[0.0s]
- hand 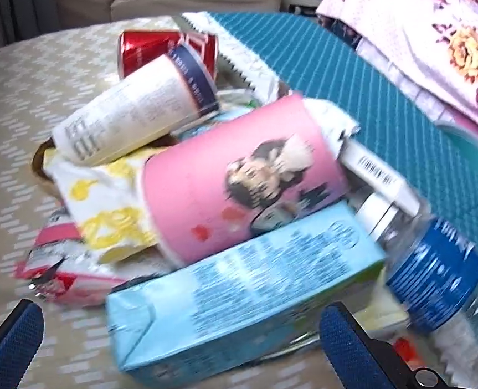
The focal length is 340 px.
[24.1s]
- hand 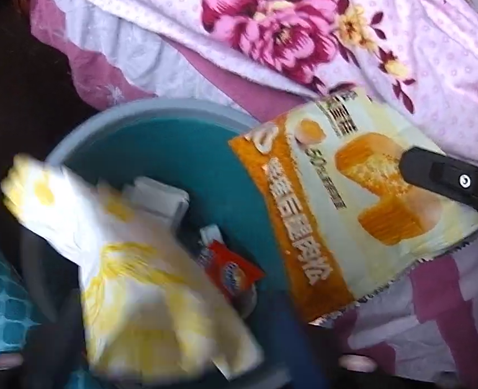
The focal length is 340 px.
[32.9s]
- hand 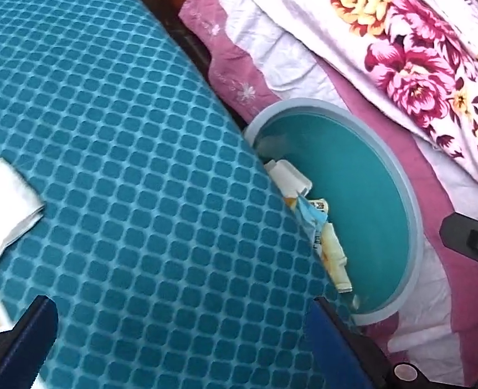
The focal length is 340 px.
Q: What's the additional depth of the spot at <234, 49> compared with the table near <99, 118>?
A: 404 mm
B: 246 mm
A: A
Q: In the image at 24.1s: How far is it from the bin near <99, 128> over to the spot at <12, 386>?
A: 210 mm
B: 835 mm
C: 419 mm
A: A
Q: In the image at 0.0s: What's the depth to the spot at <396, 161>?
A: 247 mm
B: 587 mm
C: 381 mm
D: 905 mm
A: C
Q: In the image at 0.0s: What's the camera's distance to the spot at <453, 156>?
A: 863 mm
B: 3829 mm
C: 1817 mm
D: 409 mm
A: D
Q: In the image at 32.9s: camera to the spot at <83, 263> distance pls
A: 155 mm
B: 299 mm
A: A
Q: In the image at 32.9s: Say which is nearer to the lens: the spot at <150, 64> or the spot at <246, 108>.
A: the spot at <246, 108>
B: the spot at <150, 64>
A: B
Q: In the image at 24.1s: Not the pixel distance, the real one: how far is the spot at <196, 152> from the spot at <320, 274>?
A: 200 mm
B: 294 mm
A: A
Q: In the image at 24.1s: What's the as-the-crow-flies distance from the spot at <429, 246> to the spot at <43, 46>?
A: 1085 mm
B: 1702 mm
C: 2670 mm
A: A
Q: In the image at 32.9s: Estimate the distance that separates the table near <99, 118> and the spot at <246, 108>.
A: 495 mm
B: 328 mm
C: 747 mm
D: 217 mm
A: A
